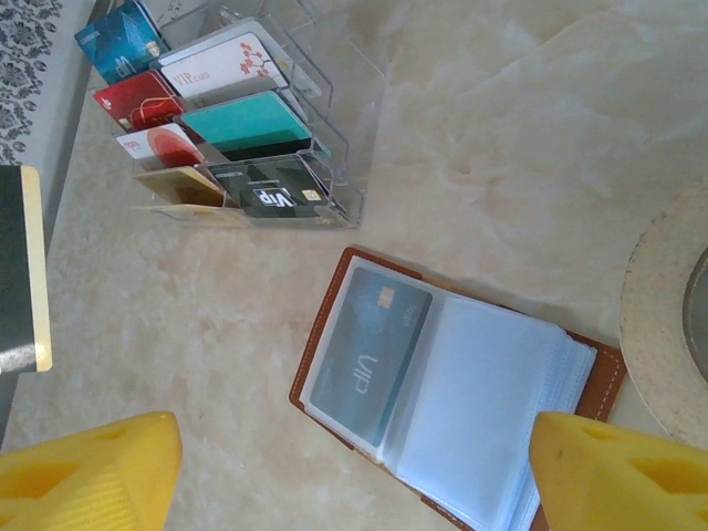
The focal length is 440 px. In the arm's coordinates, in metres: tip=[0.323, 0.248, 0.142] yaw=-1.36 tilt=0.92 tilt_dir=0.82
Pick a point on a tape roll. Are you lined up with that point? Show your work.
Tape roll: at (665, 373)
Where the gripper would land, going straight down: (522, 409)
Offset right in the picture ≈ 0.054 m
Offset up in the picture ≈ 0.013 m
Picture right, in the arm's axes = (cos(yaw), sin(yaw)) = (cos(-1.36), sin(-1.36)) = (0.209, -0.978)
Picture up, in the arm's axes = (-sin(yaw), cos(yaw)) = (0.978, 0.209)
Move = offset right × picture right + offset up × picture up = 0.054 × (0.209, -0.978) + 0.013 × (0.978, 0.209) = (0.024, -0.050) m
New position = tip + move = (0.323, 0.248) + (0.024, -0.050) = (0.347, 0.198) m
Length of the move = √(0.024² + (-0.050)²) = 0.055 m
Lined up (within 0.02 m)? 0.055 ≥ 0.02, so no
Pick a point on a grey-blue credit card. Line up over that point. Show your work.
Grey-blue credit card: at (384, 310)
Where the gripper would land, going straight down: (522, 409)
Offset right in the picture ≈ -0.068 m
Offset up in the picture ≈ 0.050 m
Picture right, in the arm's axes = (cos(yaw), sin(yaw)) = (cos(-1.36), sin(-1.36)) = (0.209, -0.978)
Picture up, in the arm's axes = (-sin(yaw), cos(yaw)) = (0.978, 0.209)
Move = offset right × picture right + offset up × picture up = -0.068 × (0.209, -0.978) + 0.050 × (0.978, 0.209) = (0.035, 0.077) m
New position = tip + move = (0.323, 0.248) + (0.035, 0.077) = (0.358, 0.325) m
Length of the move = √(0.035² + 0.077²) = 0.085 m
Lined up already (within 0.02 m)? 0.085 ≥ 0.02, so no
